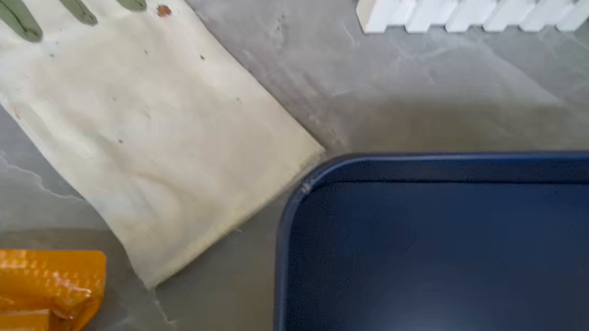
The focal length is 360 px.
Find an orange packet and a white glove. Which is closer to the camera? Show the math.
Orange packet: pixel (26, 296), depth ≈ 16.9 cm
White glove: pixel (156, 125), depth ≈ 21.7 cm
Comparison: 16.9 < 21.7
Closer: orange packet
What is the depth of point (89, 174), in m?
0.197
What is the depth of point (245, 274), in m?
0.194
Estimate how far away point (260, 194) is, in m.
0.206
